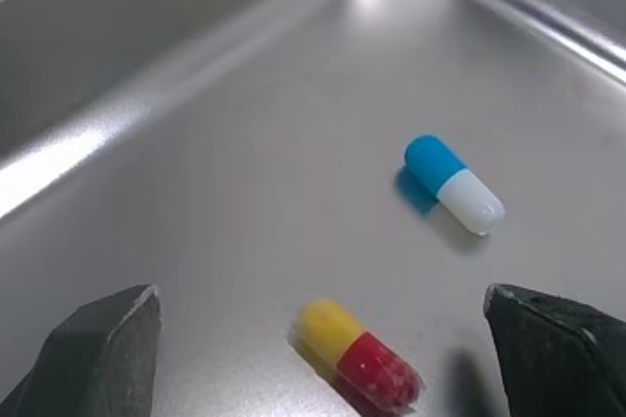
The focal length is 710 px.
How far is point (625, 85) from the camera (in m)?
0.147
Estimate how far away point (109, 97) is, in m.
0.131
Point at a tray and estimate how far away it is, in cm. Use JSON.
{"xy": [170, 92], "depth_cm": 13.7}
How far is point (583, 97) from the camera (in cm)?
14.5
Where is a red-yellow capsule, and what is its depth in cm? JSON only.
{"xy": [329, 333], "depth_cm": 10.0}
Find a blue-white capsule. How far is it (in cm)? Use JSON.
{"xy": [440, 172], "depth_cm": 11.7}
